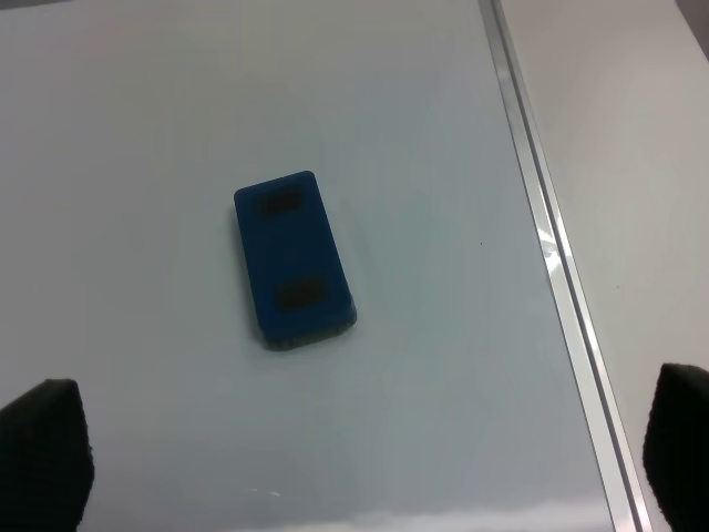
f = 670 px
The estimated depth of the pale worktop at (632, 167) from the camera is 17.4 inches.
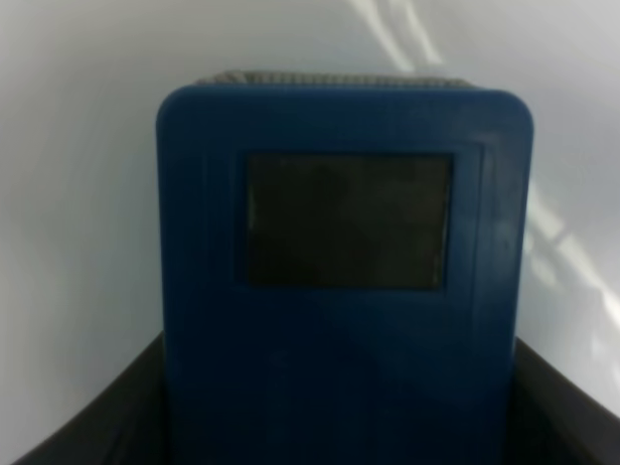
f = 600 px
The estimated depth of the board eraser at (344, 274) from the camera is 3.6 inches.
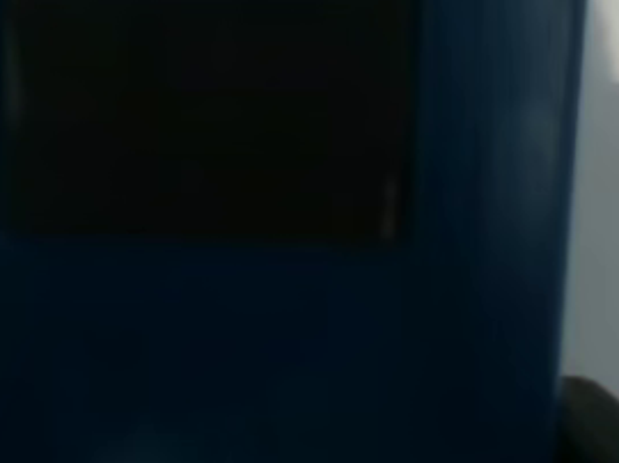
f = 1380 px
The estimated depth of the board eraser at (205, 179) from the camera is 3.8 inches.
